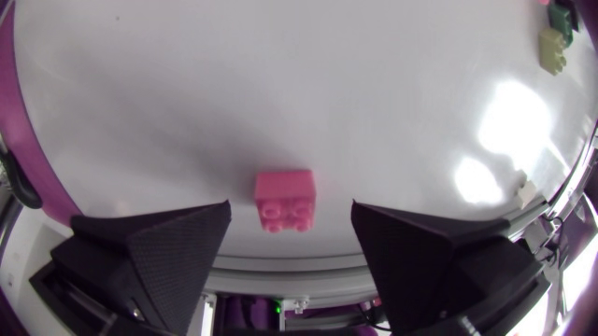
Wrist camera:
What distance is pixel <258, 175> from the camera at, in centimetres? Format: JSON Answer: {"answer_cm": 11.9}
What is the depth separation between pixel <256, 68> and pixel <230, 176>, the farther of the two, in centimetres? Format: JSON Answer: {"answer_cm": 3.7}
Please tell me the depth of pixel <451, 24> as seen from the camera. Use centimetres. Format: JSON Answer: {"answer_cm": 6.7}
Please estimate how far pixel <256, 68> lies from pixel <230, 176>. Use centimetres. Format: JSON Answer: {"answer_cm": 6.6}
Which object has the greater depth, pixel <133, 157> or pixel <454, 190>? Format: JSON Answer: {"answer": "pixel <454, 190>"}
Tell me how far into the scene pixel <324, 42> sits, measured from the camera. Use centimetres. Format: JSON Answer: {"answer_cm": 7.8}
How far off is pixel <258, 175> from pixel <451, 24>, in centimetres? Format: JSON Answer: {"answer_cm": 13.4}
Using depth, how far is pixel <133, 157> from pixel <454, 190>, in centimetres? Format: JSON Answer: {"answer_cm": 24.8}
